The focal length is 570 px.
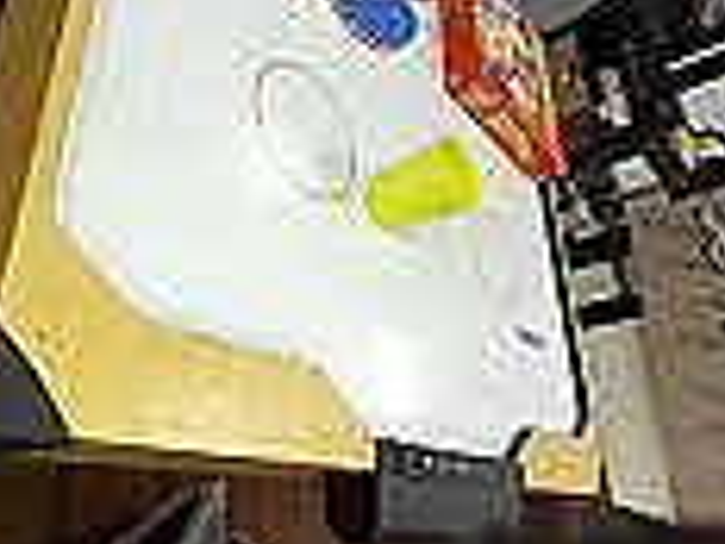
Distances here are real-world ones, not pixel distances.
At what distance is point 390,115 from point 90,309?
427 millimetres

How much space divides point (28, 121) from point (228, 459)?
0.21 meters

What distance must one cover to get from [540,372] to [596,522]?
650 mm

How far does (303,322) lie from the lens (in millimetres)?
408

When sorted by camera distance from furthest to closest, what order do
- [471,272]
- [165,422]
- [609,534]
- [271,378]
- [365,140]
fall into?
[471,272] → [365,140] → [271,378] → [165,422] → [609,534]

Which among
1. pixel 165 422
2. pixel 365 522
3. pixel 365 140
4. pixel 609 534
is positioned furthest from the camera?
pixel 365 140

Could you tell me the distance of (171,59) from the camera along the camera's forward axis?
0.37 m

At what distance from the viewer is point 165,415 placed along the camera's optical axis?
10.96 inches

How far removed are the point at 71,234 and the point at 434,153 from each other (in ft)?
0.98

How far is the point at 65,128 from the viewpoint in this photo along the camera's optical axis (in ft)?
0.90

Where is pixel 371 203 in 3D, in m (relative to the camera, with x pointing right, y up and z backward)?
(0.007, 0.062, -0.515)

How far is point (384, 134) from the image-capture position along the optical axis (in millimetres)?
587

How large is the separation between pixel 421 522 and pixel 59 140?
1.138 feet

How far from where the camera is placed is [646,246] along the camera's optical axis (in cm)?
214.8

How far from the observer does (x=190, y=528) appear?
100 millimetres

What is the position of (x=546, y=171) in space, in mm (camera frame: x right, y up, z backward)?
(279, 153, -899)

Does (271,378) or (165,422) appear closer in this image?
(165,422)

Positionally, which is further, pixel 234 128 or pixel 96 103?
pixel 234 128

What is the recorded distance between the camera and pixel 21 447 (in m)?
0.23

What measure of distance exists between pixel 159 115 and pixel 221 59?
3.51 inches

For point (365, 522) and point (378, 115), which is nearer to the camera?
point (365, 522)

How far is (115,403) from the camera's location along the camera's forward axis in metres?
0.26

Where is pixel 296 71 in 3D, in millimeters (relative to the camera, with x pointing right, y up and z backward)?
(-58, 175, -491)
